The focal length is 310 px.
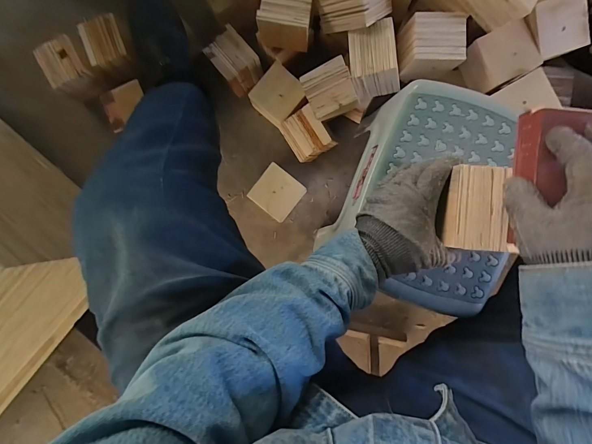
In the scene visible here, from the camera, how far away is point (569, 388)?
0.812 feet

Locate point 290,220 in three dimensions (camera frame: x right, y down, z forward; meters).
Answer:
(-0.012, -0.004, 0.762)

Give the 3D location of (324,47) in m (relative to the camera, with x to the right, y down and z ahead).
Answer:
(0.062, -0.385, 0.689)

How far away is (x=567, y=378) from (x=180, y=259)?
34.4cm

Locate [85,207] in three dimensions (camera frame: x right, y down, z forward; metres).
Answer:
(-0.206, -0.014, 0.306)

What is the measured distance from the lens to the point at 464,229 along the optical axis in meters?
0.344

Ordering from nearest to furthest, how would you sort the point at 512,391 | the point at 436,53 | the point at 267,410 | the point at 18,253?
the point at 267,410, the point at 512,391, the point at 18,253, the point at 436,53

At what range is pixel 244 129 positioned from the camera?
774mm

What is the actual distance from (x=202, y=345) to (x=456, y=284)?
13.97 inches

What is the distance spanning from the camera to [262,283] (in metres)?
0.314

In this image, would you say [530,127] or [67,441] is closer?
[67,441]

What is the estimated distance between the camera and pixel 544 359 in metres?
0.270

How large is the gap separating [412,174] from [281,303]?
0.734ft

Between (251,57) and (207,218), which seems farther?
(251,57)

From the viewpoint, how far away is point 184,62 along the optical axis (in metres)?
0.668

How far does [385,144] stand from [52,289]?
58.3 cm

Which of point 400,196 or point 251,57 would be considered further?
point 251,57

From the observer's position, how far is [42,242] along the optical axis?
0.495m

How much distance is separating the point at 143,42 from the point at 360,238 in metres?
0.600

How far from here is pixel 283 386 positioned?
0.864ft

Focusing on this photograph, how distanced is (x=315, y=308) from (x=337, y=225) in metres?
0.243

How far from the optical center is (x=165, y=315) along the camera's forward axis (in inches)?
11.85

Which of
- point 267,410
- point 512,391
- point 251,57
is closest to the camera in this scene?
point 267,410
